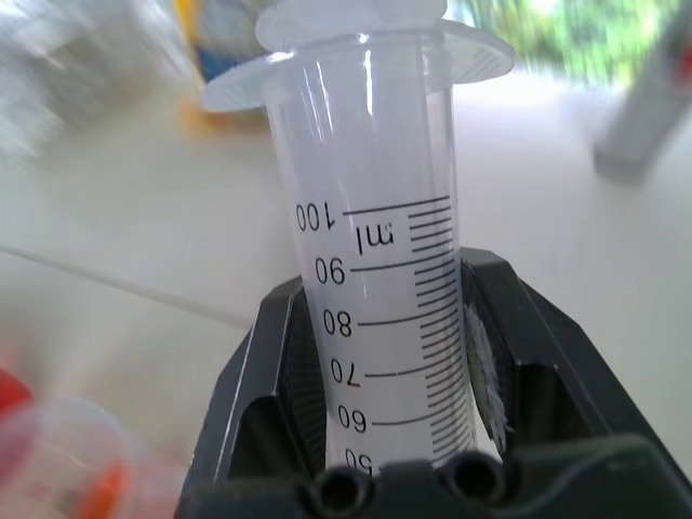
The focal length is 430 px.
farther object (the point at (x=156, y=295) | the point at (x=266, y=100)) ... the point at (x=156, y=295)
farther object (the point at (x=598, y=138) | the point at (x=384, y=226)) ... the point at (x=598, y=138)
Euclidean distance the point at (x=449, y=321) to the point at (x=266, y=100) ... 5.5 centimeters
